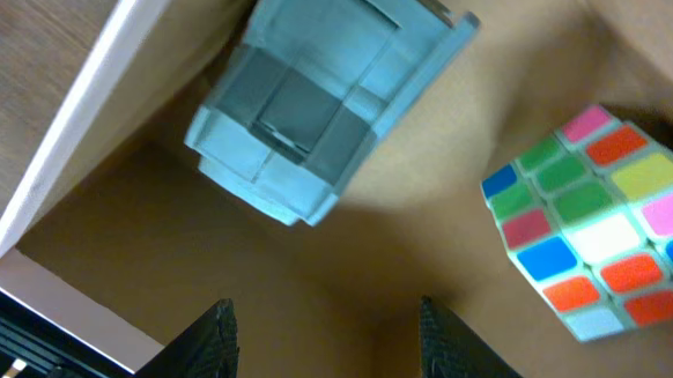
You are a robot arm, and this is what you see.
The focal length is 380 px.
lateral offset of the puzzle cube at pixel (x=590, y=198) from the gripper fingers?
Estimate: 9.1 centimeters right.
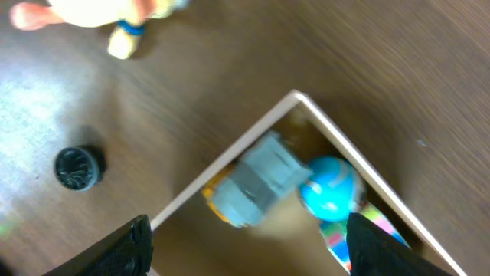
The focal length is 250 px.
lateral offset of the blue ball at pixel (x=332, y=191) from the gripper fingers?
Estimate: 7.6 centimeters right.
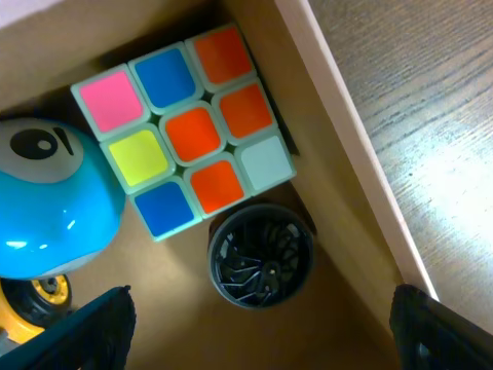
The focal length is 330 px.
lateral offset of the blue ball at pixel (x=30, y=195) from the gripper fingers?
Estimate: 7.4 centimeters left.
